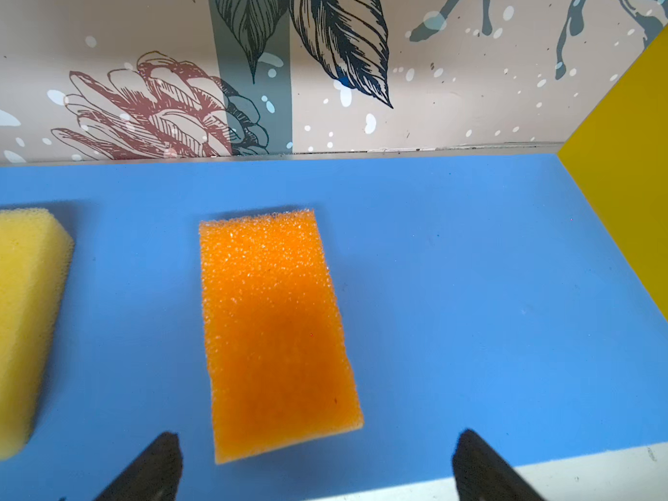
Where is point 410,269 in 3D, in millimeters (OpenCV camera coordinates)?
(48, 12, 212)

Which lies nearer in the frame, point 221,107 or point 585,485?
point 585,485

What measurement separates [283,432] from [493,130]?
1.768 ft

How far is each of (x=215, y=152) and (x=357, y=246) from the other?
338mm

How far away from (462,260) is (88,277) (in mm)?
230

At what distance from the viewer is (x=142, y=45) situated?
0.349 m

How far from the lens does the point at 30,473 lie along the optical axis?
0.432 ft

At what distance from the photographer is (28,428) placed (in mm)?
138

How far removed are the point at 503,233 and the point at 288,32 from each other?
0.308 m

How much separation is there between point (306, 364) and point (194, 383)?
5.9cm

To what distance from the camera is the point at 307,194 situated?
0.761 ft

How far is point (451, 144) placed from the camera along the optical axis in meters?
0.538

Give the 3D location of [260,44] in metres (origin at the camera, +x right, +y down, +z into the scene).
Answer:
(-0.085, -0.220, 0.375)

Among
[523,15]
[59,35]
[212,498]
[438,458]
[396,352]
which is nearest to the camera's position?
[212,498]

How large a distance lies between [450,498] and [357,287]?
0.207 m

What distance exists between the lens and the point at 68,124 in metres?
0.394

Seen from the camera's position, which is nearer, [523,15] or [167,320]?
[167,320]

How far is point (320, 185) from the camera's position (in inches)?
9.36

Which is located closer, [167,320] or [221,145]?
[167,320]

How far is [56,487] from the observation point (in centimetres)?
13.1

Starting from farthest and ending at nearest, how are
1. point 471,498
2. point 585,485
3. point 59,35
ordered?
point 59,35 → point 585,485 → point 471,498

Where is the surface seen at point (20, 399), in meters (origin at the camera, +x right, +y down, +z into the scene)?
(-0.138, 0.061, 0.134)

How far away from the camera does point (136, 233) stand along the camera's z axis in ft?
0.649
